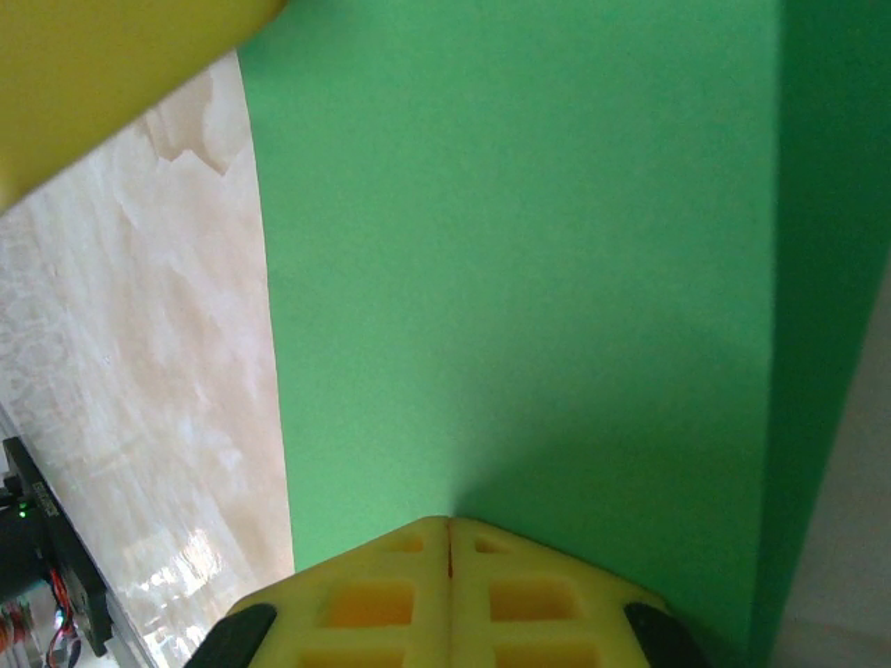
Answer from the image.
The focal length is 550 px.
aim check on the green paper sheet at pixel (518, 194), tolerance 1 inch

no

